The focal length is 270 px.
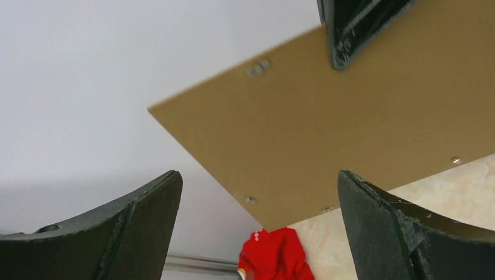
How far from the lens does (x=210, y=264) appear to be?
0.752m

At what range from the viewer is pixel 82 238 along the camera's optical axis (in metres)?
0.069

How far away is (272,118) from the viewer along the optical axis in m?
0.272

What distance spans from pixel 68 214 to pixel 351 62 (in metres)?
0.626

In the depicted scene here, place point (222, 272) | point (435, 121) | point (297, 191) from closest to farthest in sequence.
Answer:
point (435, 121)
point (297, 191)
point (222, 272)

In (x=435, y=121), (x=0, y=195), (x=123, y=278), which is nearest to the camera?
(x=123, y=278)

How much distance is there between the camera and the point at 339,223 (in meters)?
0.589

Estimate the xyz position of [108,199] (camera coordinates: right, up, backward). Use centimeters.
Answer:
(-30.6, -13.2, -60.9)

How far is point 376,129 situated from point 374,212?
22.2 centimetres

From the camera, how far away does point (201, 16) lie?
58.5 cm

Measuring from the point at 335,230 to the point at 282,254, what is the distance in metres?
0.141

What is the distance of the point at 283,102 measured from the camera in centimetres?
26.0

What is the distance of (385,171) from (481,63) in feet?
0.523

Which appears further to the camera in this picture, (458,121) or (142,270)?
(458,121)

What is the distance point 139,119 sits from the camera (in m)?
0.591

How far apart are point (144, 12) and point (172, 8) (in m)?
0.053

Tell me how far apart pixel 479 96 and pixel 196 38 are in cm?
50.4

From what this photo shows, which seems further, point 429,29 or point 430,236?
point 429,29

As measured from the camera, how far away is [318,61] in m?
0.234

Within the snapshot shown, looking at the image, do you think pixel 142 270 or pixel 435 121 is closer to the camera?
pixel 142 270

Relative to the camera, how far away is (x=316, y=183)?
1.159 feet

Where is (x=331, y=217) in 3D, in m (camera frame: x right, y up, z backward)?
(0.192, -0.176, -0.611)

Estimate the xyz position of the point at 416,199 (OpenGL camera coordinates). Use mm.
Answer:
(306, -108, -476)
